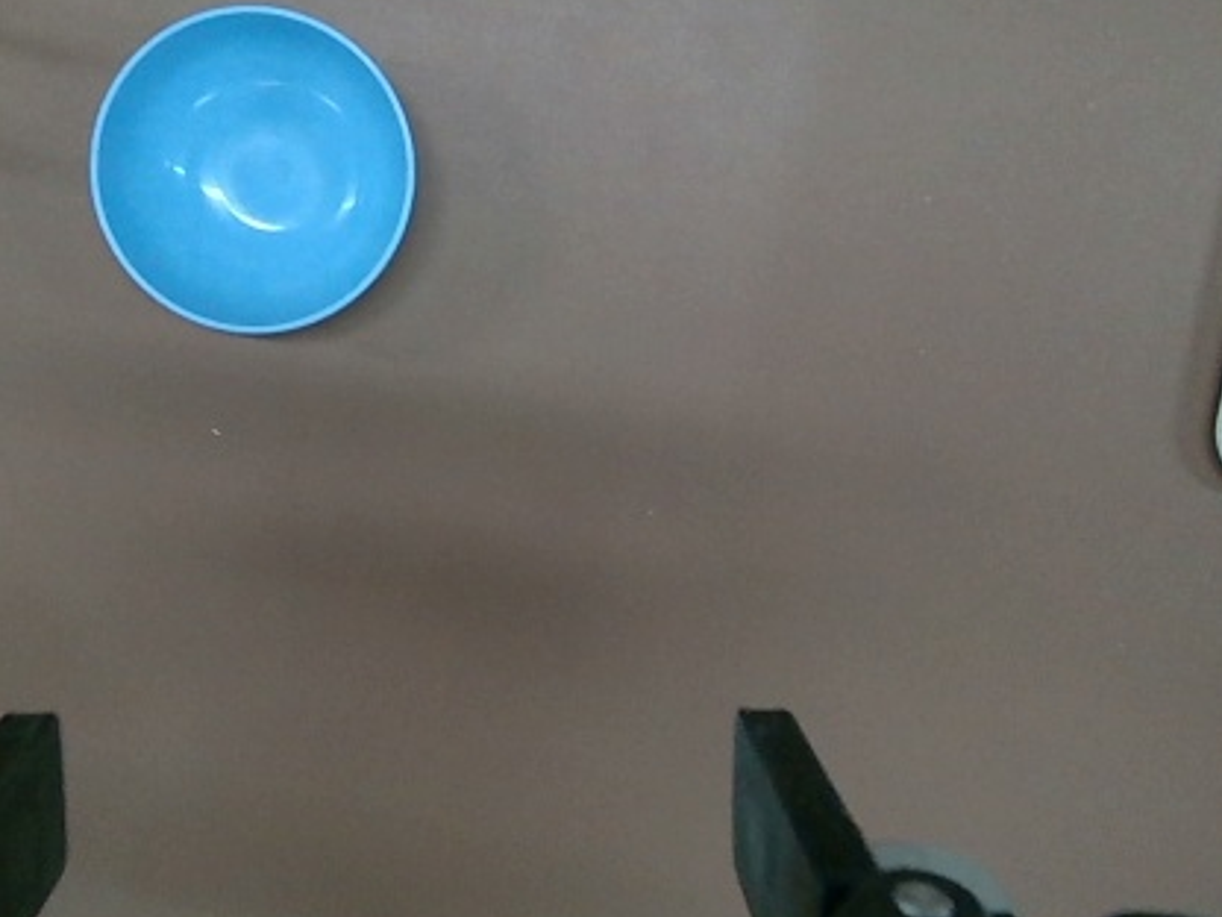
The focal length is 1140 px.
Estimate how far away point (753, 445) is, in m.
0.533
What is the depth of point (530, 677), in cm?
54.5
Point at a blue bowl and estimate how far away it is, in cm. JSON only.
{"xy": [251, 142], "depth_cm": 50.9}
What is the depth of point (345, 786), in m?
0.552
